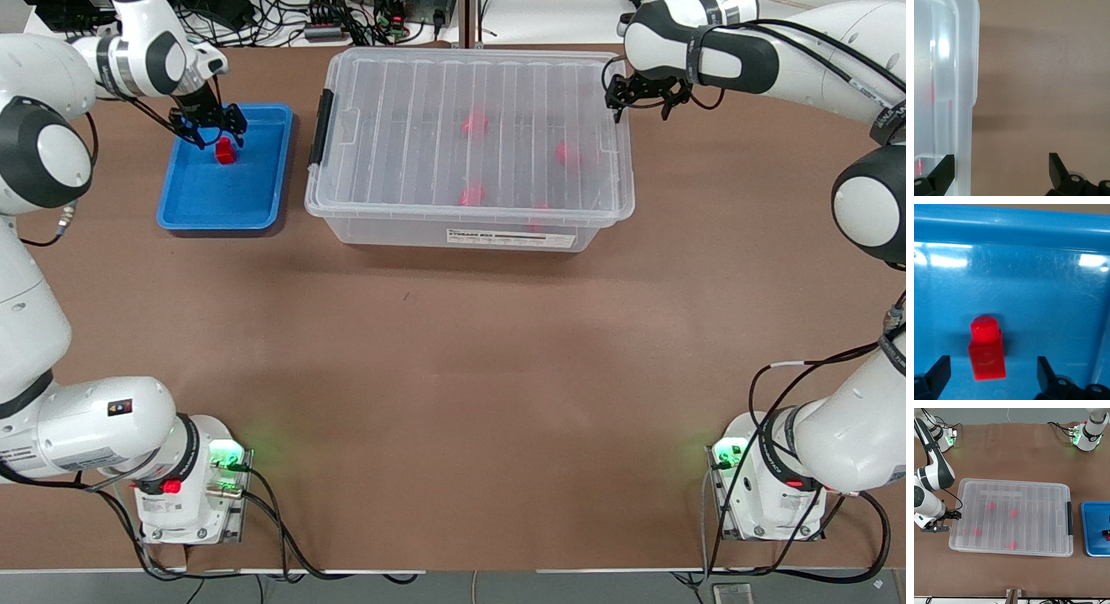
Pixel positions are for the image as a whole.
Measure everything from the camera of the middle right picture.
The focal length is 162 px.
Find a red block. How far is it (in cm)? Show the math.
Pixel: (987, 349)
Opposite edges: (983, 315), (989, 379)
Size in pixels = √((989 - 983)² + (379 - 315)²) = 64 px
Actual size ≈ 6.2 cm
Depth = focal length · actual size / size in pixels = 162 · 6.2 / 64 = 15.7 cm
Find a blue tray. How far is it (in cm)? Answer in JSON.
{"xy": [1056, 308], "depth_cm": 16.9}
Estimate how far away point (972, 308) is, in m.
0.169
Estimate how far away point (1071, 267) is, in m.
0.157
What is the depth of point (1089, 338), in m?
0.179
